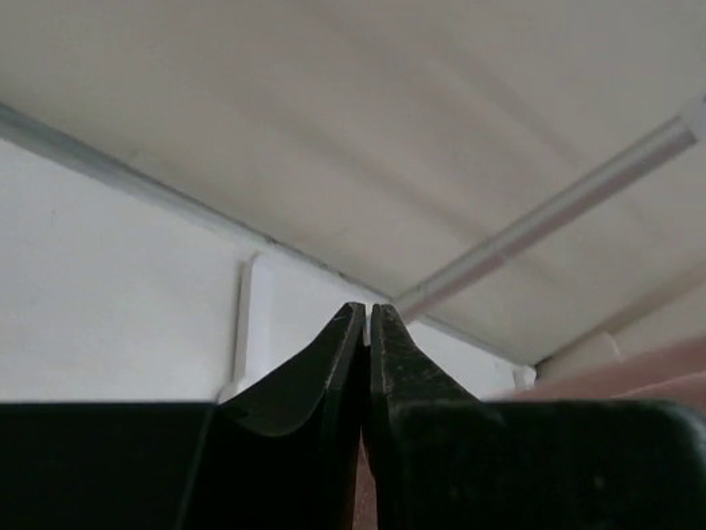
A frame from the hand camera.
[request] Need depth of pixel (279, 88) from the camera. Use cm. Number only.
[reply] 52.7
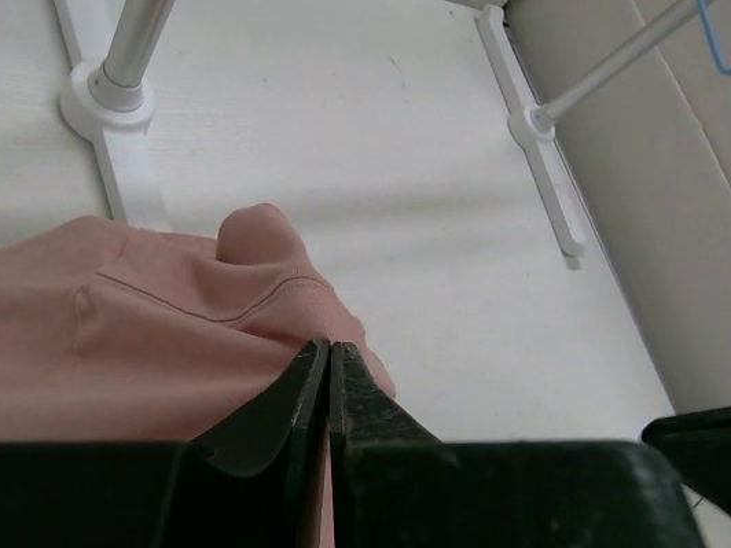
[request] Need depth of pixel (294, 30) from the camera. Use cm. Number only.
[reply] 53.6
